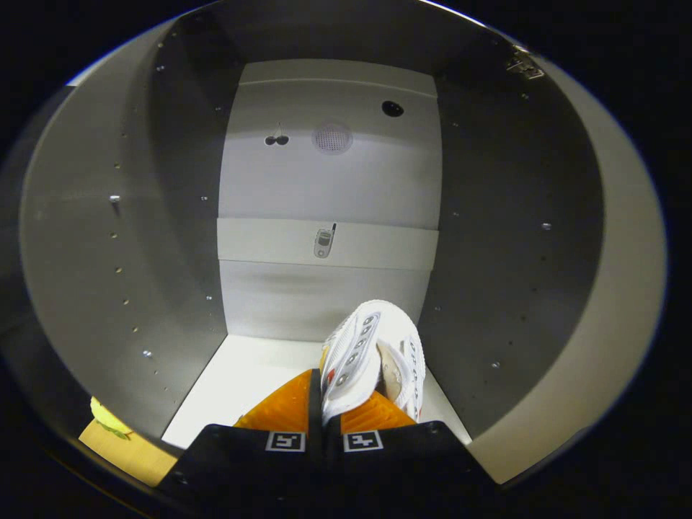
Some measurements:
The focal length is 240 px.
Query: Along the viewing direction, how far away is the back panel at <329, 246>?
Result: About 34.4 centimeters from the camera.
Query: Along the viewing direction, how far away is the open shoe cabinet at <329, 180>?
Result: About 32.4 centimeters from the camera.
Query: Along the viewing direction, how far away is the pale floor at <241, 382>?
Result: About 25.1 centimeters from the camera.
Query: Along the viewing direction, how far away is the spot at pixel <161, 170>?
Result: About 17.0 centimeters from the camera.
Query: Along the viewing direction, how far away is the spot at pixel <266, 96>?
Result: About 27.9 centimeters from the camera.
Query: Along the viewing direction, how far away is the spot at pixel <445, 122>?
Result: About 29.4 centimeters from the camera.
